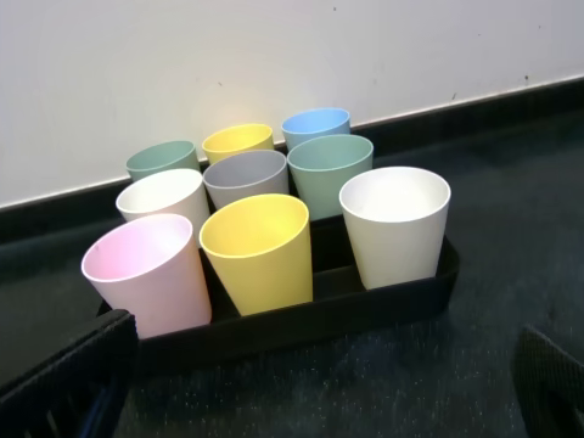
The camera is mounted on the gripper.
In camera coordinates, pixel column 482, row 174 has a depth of seventeen inches.
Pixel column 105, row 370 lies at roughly three inches from the camera.
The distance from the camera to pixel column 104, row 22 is sixteen inches.
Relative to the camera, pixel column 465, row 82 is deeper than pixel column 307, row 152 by four inches.
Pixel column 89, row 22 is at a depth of sixteen inches.
